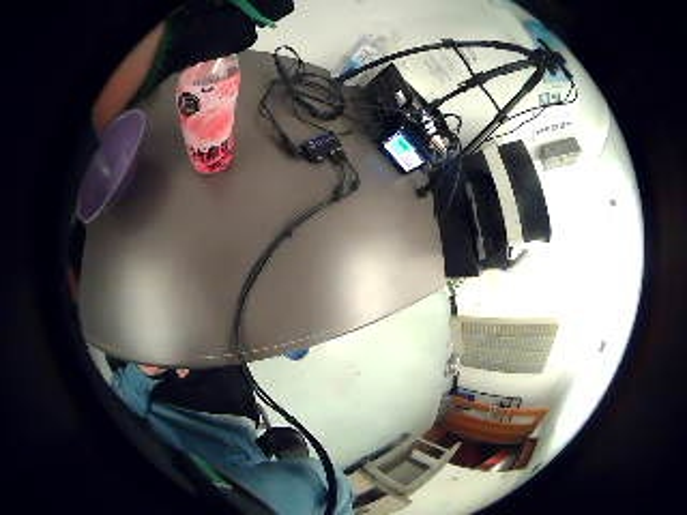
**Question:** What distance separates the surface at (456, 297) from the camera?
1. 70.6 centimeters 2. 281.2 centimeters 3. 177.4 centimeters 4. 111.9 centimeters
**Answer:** 3.

